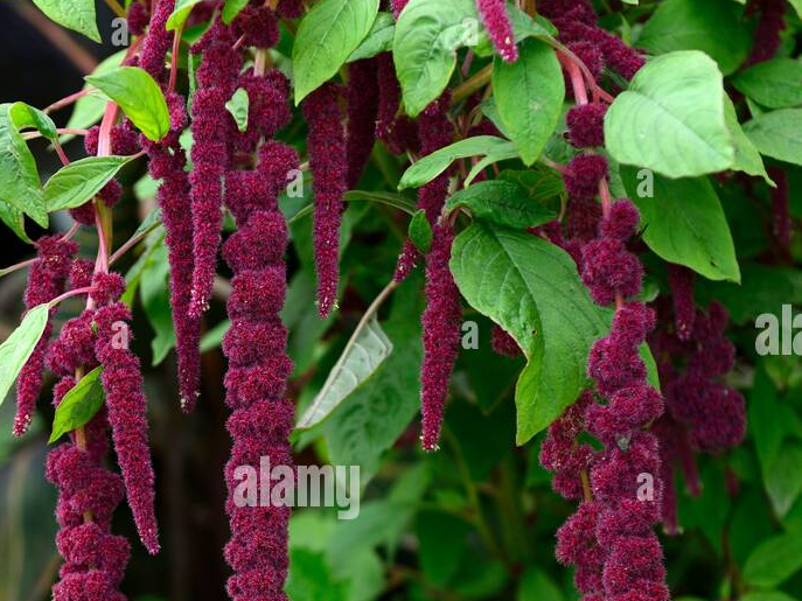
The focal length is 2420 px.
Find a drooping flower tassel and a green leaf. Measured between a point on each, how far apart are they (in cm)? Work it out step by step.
Drooping flower tassel: pixel (263, 551), depth ≈ 110.7 cm
Green leaf: pixel (531, 314), depth ≈ 113.3 cm
Gap across the image ≈ 16.8 cm
Depth gap = 113.3 − 110.7 = 2.6 cm
Distance = √(gap across the image² + depth gap²) = √(16.8² + 2.6²) = 17.0 cm
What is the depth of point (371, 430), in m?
1.424
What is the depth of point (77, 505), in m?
1.165
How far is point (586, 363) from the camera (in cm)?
114.1
